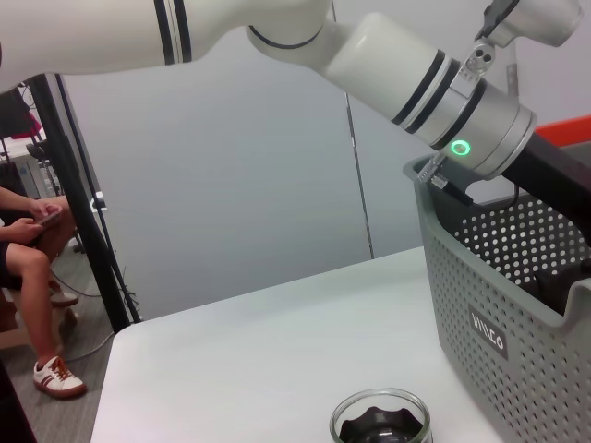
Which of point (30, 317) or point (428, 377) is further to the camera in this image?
point (30, 317)

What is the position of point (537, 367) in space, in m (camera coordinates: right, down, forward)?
(0.146, 0.088, 0.349)

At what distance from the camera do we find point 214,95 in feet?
2.65

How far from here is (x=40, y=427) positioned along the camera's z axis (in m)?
1.85

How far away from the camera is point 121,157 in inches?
32.74

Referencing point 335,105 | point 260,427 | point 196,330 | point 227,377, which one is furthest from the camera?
point 335,105

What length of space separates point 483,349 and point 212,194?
52.7cm

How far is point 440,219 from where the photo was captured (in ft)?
1.84

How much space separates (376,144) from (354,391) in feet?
1.39

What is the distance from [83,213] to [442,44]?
74.8 centimetres

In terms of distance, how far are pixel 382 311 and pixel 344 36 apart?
37.0cm

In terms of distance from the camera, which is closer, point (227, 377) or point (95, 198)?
point (227, 377)

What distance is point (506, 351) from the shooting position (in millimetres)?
386

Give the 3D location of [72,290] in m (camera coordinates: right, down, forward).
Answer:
(-1.126, 0.322, 2.779)

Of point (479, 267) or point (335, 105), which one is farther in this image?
point (335, 105)

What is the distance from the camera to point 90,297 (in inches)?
107.64

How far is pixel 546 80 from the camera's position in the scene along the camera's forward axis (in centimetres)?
73.4

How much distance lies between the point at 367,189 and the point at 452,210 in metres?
0.31

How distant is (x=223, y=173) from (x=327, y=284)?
0.24 metres

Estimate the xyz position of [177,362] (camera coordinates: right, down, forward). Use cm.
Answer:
(-14.2, 15.9, 64.8)

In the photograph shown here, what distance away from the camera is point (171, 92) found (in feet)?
2.64

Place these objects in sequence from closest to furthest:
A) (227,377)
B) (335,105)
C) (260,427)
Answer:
1. (260,427)
2. (227,377)
3. (335,105)

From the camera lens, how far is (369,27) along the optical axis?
1.218 ft
